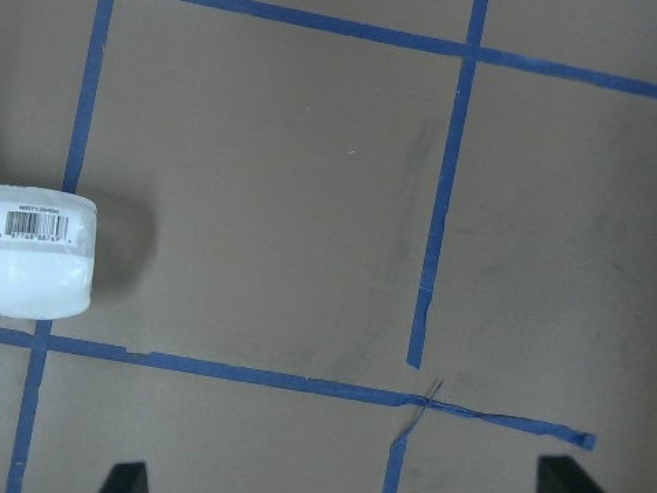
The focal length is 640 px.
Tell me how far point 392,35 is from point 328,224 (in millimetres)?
133

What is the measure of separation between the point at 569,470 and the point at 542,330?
0.32 meters

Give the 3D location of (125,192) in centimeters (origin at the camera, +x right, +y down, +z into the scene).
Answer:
(-13.2, -3.5, 40.7)

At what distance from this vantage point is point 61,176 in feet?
1.32

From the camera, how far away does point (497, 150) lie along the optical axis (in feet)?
1.44

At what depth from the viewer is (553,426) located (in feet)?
1.47

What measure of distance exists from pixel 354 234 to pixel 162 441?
18.7 cm

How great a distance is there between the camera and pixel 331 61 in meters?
0.42

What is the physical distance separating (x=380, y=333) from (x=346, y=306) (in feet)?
0.10

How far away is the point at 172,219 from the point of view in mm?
411

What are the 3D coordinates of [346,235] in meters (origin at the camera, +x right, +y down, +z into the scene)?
(0.012, -0.007, 0.426)

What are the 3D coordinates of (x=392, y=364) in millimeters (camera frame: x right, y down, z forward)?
(43, 79, 433)

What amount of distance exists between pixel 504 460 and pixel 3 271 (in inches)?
13.45

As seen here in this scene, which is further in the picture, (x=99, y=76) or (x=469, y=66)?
(x=469, y=66)

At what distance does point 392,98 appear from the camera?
1.403 ft

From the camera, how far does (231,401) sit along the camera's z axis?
16.52 inches

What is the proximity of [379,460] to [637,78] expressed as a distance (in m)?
0.31

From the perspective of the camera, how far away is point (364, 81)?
425 mm

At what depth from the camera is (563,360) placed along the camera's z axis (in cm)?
44.8

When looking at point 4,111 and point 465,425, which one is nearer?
point 4,111
